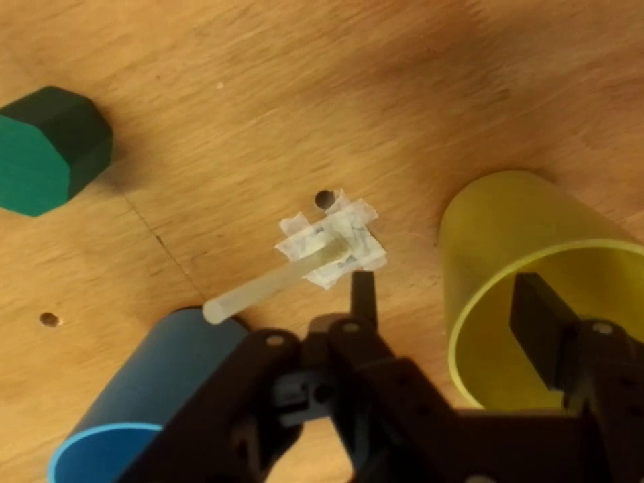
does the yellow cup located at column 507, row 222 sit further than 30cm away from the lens No
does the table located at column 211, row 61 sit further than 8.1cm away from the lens Yes
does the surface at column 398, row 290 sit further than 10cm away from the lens Yes
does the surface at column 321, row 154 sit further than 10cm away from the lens Yes
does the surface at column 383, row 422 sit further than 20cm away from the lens No
